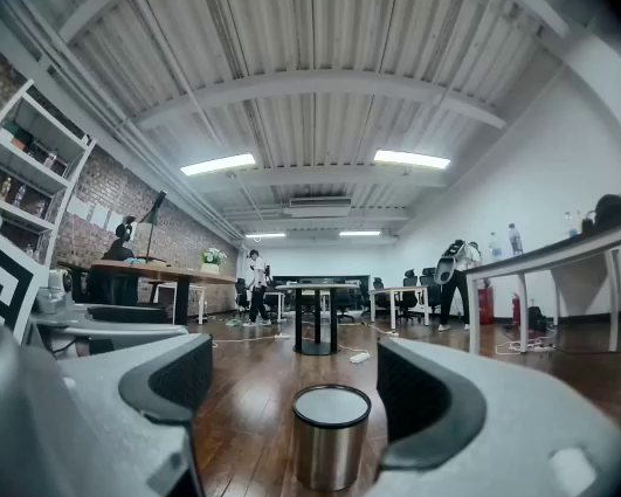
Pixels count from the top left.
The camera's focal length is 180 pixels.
Question: Give me the range from the camera to point (223, 299). No need to be exact.
Answer: about 5.1 m

Question: So how far away from us is point (368, 212) in this picture? No need to be exact.
Answer: about 4.9 m

Question: Distance of point (219, 336) relative to point (368, 212)? No need to be exact.
Answer: about 4.6 m

Question: Point (383, 154) is how far from the camera? No need to be exact.
Answer: about 2.2 m

Question: Where along the depth axis is point (245, 227), counting from the camera? No need to be exact.
Answer: about 5.5 m

Question: how far behind point (219, 336), depth-wise, is point (331, 241)? No need to be exact.
Answer: about 3.5 m

